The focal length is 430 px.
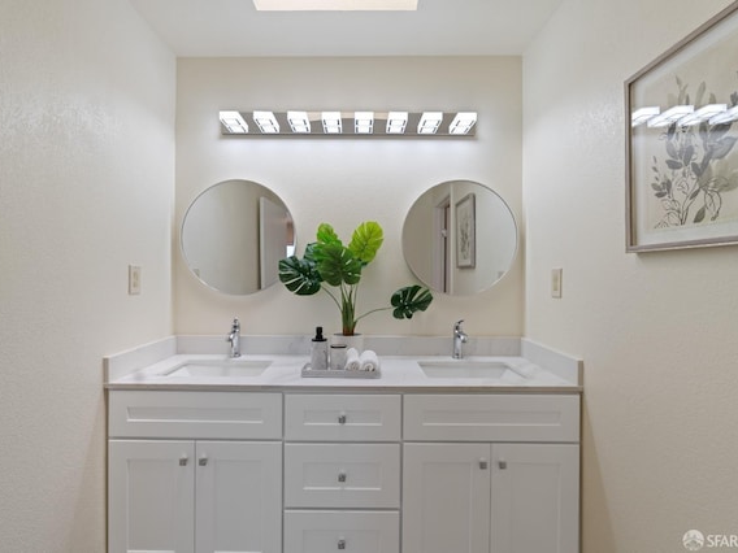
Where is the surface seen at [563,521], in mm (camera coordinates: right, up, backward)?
(704, -890, -1604)

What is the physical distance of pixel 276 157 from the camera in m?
2.18

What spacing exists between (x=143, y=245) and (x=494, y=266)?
1.64 metres

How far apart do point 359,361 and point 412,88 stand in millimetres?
1377

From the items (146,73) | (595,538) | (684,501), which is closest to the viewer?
(684,501)

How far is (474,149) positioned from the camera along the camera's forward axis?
2.21 meters

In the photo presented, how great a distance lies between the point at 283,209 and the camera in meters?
2.17

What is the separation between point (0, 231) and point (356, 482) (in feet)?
4.44

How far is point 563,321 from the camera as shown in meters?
1.76

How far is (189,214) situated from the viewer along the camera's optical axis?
2156 millimetres

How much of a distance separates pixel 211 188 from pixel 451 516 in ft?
5.93

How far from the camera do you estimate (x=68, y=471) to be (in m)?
1.35

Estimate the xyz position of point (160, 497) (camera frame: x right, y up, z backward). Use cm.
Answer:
(-78, -82, -159)

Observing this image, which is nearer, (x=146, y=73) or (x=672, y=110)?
(x=672, y=110)

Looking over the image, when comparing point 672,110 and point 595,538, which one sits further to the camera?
point 595,538

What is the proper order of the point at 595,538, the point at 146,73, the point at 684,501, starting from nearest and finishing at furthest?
1. the point at 684,501
2. the point at 595,538
3. the point at 146,73

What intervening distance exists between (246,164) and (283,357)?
3.26 ft

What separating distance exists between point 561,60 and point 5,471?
7.50 feet

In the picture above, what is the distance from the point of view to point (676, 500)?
1.11 metres

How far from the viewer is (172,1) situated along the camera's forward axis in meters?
1.71

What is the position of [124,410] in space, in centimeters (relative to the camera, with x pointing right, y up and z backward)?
(-91, -50, -158)

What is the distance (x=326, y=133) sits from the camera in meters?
2.15

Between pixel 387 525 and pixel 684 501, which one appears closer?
pixel 684 501
